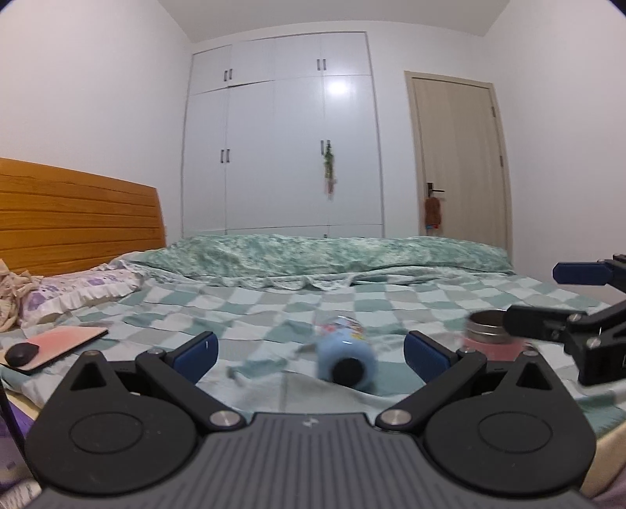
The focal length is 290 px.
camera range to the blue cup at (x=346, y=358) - 350 millimeters
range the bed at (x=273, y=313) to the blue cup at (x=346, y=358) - 414 millimeters
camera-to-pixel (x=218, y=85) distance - 2246 millimeters
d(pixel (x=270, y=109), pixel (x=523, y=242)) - 2452 millimeters
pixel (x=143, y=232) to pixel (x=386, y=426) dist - 2000 millimeters
